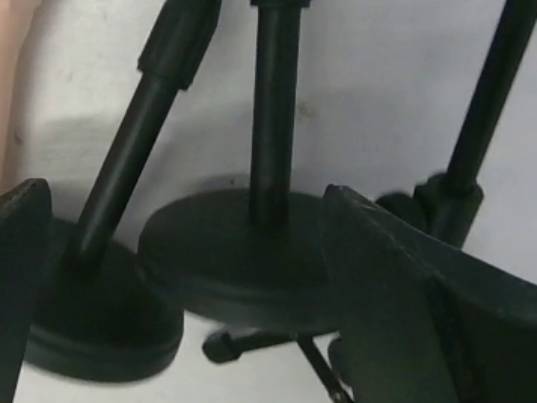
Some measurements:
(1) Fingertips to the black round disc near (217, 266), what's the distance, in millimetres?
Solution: 76 millimetres.
